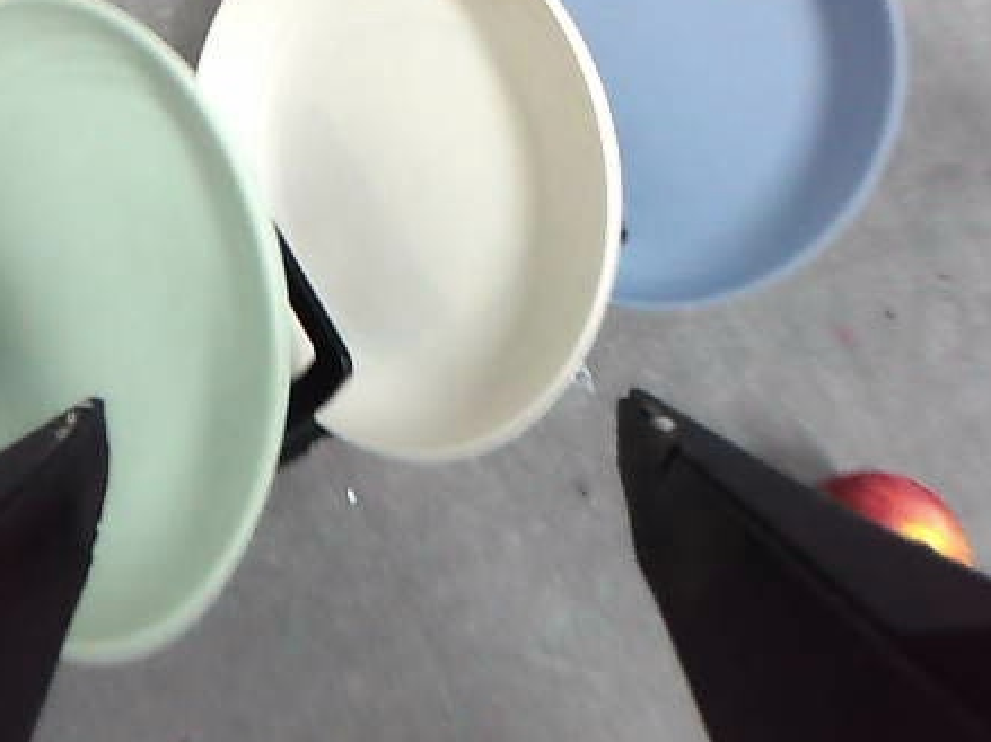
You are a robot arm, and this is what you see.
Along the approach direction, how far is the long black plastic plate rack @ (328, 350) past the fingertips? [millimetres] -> About 217 mm, forward only.
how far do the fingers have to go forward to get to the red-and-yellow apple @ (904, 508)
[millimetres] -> Looks like 237 mm.
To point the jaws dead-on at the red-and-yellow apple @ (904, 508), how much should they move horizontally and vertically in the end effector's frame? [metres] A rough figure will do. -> The in-plane displacement from the gripper axis to the red-and-yellow apple @ (904, 508) amounts to 0.22 m right and 0.18 m down.
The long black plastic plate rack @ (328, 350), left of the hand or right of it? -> Left, no doubt.
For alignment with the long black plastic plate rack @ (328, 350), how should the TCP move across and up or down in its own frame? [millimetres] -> It's 13 mm left and 102 mm down in the gripper's frame.
